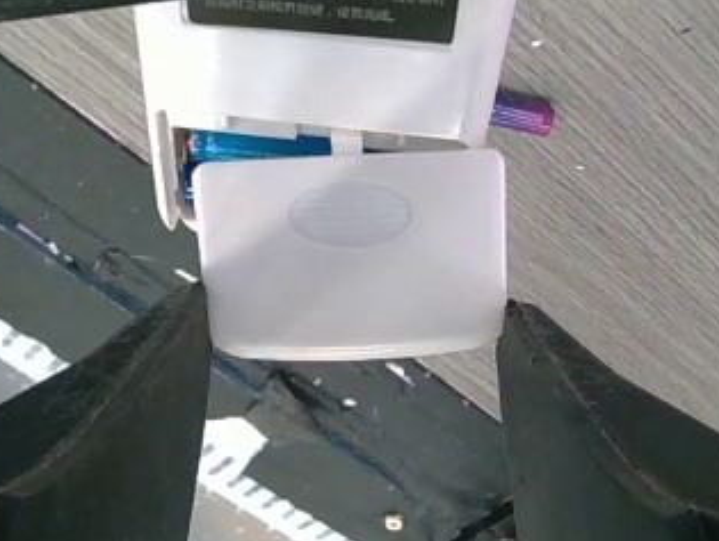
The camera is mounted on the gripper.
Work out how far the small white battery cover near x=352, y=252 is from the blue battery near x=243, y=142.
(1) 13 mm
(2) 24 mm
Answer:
2
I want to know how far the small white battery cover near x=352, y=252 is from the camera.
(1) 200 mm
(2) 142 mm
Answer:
2
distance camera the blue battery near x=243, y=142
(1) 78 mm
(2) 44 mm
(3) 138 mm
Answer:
3
